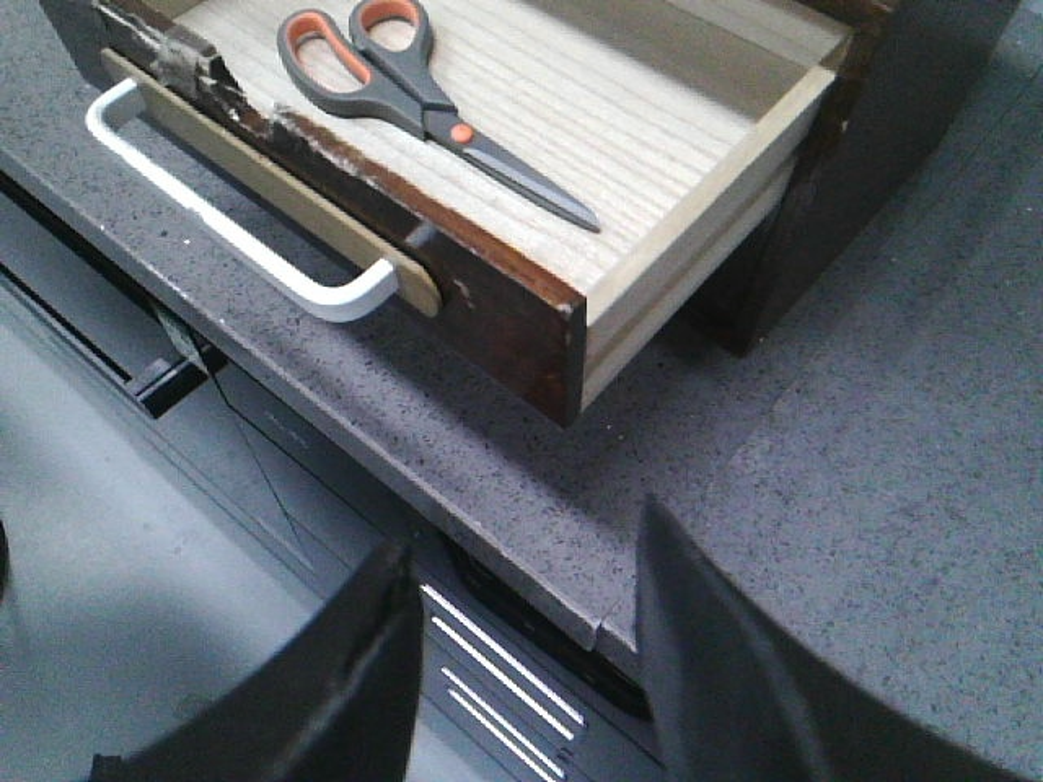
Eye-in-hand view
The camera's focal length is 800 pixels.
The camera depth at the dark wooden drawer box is 37.4 cm.
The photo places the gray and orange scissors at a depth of 37.8 cm.
